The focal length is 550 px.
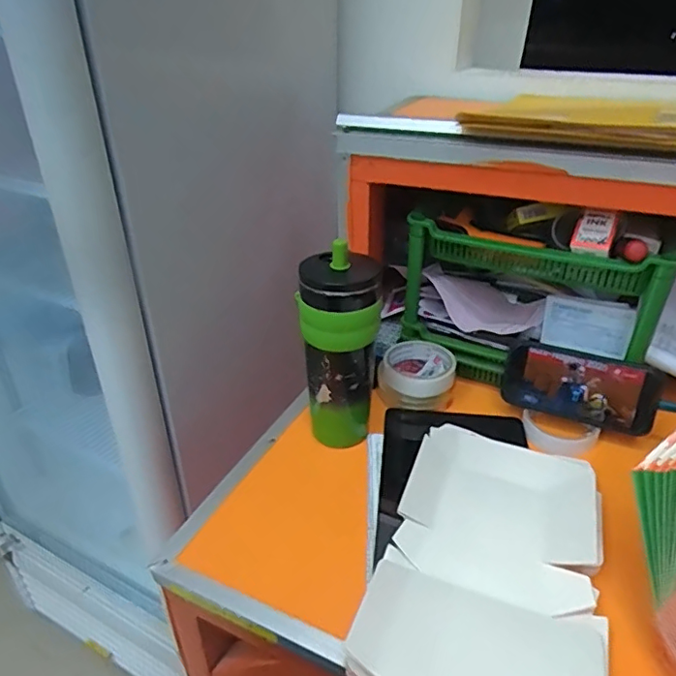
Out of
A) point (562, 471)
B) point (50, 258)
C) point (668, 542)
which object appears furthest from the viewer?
point (50, 258)

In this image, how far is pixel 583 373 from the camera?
0.623 metres

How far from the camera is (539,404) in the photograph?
64.9 cm

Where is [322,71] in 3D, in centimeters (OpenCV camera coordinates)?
(-2.9, -49.0, 100.2)

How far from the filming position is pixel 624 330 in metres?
0.659

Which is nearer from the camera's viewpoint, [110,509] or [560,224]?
[560,224]

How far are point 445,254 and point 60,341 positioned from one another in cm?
73.0

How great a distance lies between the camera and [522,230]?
70.4 cm

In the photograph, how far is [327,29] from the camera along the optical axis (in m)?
0.895

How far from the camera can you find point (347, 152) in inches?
25.29

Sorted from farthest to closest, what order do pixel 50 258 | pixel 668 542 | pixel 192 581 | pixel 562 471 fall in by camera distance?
pixel 50 258, pixel 562 471, pixel 192 581, pixel 668 542

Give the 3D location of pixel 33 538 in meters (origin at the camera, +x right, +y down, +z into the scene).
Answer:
(-0.609, 0.402, 1.092)

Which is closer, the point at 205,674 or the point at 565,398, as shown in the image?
the point at 205,674

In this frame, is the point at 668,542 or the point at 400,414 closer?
the point at 668,542

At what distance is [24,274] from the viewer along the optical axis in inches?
35.52

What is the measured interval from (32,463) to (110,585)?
28.5 centimetres

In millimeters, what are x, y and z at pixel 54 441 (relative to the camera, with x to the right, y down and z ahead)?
(-554, 202, 1067)

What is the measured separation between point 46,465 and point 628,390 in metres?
1.025

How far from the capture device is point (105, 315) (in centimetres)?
99.2

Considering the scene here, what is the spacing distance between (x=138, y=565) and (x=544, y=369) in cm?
88.2

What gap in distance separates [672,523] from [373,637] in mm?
230

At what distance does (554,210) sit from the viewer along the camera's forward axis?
0.661 meters

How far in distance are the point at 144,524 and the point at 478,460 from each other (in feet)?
2.634
